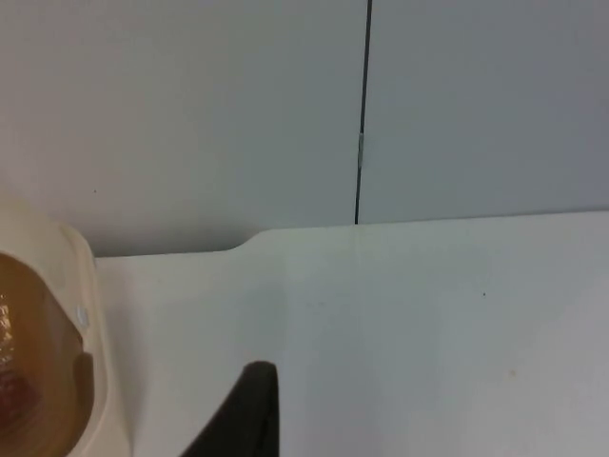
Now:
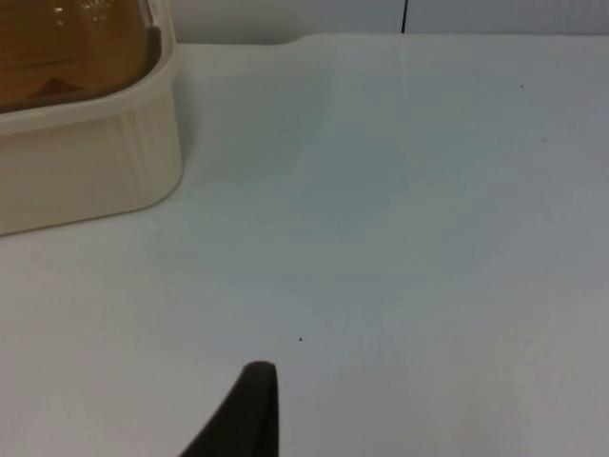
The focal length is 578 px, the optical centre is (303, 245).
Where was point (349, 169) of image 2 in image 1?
[310, 433]
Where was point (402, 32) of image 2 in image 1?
[356, 224]
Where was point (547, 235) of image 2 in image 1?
out of view
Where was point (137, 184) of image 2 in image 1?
out of view
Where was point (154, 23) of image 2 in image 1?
[85, 347]
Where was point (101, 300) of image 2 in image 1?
out of view
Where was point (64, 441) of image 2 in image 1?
out of view
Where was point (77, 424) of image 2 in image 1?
out of view
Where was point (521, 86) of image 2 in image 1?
[482, 293]
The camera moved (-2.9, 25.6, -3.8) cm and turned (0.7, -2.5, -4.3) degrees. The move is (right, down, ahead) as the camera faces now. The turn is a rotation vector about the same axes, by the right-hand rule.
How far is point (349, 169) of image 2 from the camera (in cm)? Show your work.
Match in image 1: (310, 433)
Lens distortion: small
With the camera's turn undone = (310, 433) rotated by (-0.7, 2.5, 4.3) degrees = (321, 442)
Parallax in y = 442 - 169 = 273 px
Pixels from centre = 442 - 245 = 197 px
Depth = (focal length * move down - pixels from centre * move ahead) / parallax = (578 * 25.6 - 197 * (-3.8)) / 273 = (14796.8 - (-748.6)) / 273 = 15545.4 / 273 = 56.9 cm
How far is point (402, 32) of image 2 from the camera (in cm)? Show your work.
Match in image 1: (356, 224)
Lens distortion: small
With the camera's turn undone = (356, 224) rotated by (-0.7, 2.5, 4.3) degrees = (383, 236)
Parallax in y = 236 - 32 = 204 px
Pixels from centre = 236 - 245 = -9 px
Depth = (focal length * move down - pixels from centre * move ahead) / parallax = (578 * 25.6 - (-9) * (-3.8)) / 204 = (14796.8 - 34.2) / 204 = 14762.6 / 204 = 72.4 cm
